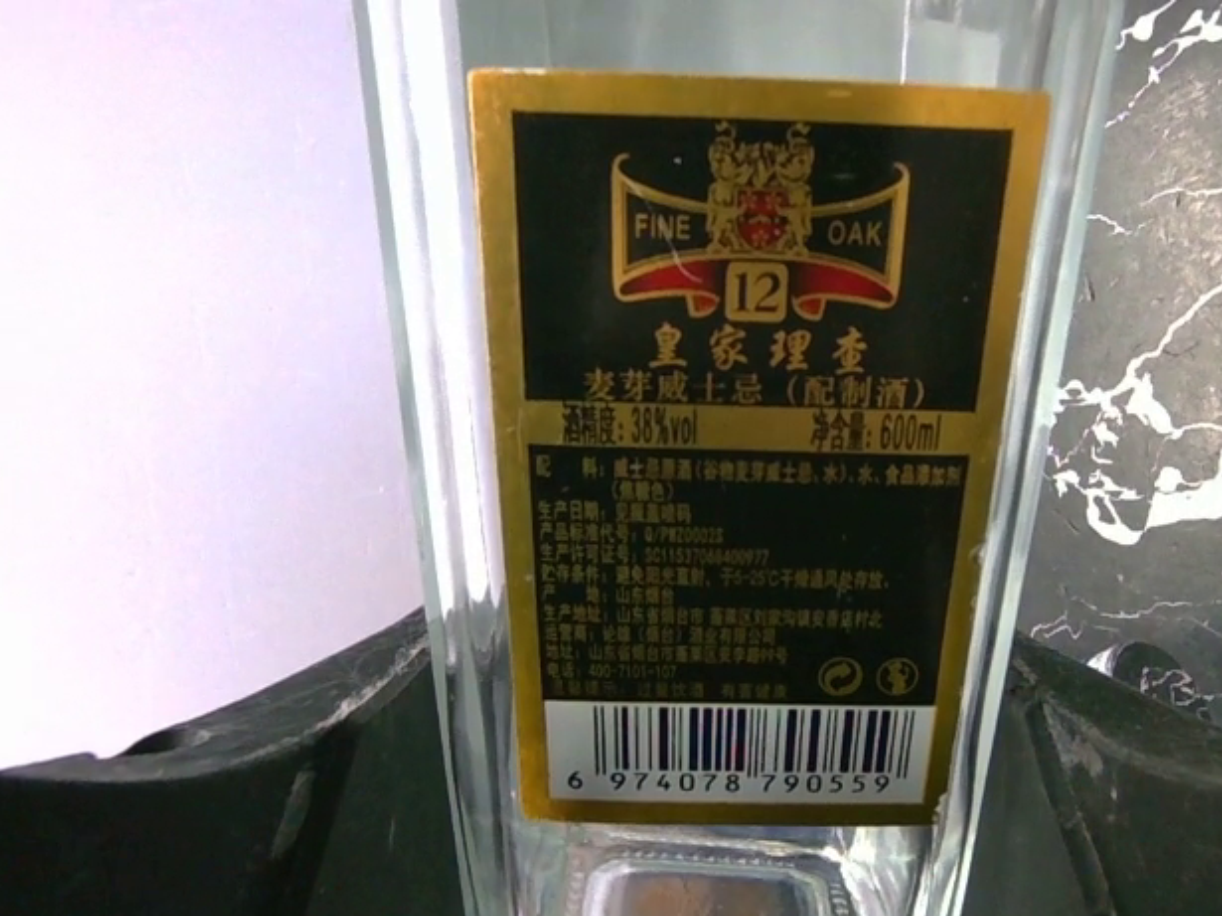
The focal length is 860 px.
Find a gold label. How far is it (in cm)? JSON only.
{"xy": [756, 233], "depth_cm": 6.8}
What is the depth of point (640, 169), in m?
0.066
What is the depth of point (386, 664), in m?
0.100
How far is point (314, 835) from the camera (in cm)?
7.8
